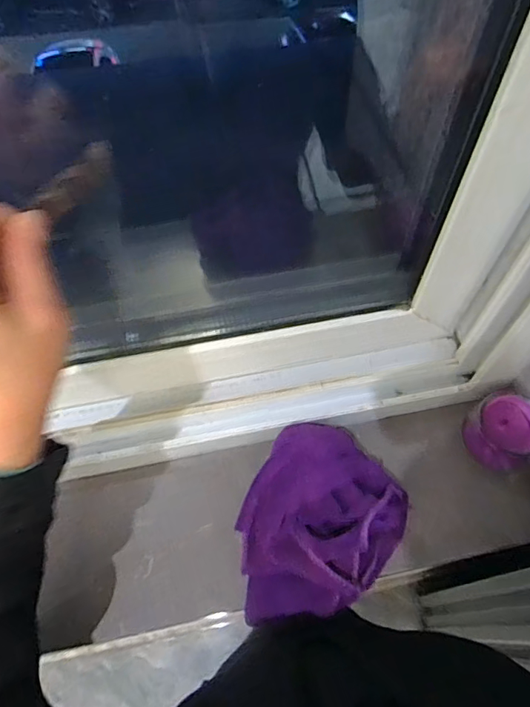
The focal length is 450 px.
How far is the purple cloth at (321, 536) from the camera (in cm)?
35.1
